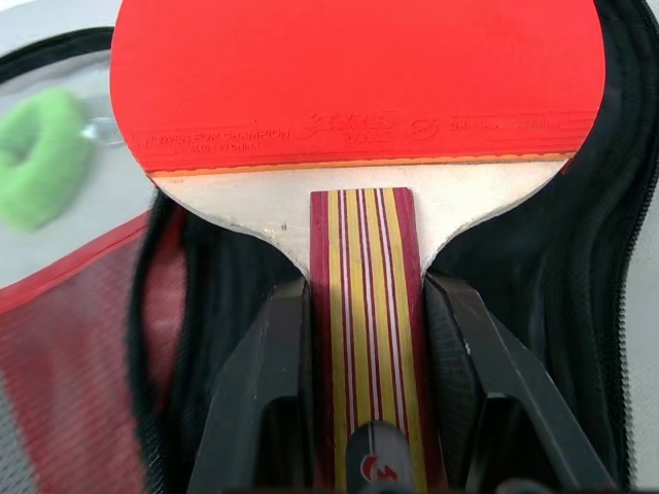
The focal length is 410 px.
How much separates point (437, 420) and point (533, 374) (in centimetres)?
2.1

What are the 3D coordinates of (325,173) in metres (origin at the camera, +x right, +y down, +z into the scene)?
(0.000, -0.019, 0.103)

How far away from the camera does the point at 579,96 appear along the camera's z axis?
0.107 metres

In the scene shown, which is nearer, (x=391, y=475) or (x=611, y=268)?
(x=391, y=475)

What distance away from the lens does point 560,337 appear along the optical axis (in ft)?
0.404

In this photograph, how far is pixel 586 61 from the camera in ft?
0.354

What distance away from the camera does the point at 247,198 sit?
0.103 meters

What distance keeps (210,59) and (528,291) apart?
0.392 ft

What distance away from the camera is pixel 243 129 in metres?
0.107

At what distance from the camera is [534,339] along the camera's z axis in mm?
126

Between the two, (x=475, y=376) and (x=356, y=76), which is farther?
(x=356, y=76)

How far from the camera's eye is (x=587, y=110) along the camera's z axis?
10.6 cm

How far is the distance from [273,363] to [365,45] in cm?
8.7

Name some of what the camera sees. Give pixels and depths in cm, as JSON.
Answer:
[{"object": "table tennis paddle", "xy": [355, 77], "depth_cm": 10.8}]

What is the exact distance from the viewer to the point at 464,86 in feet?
0.350

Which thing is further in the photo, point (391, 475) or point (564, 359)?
point (564, 359)

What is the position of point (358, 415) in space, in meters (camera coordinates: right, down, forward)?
(0.006, 0.031, 0.075)

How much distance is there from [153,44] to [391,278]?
0.091 meters
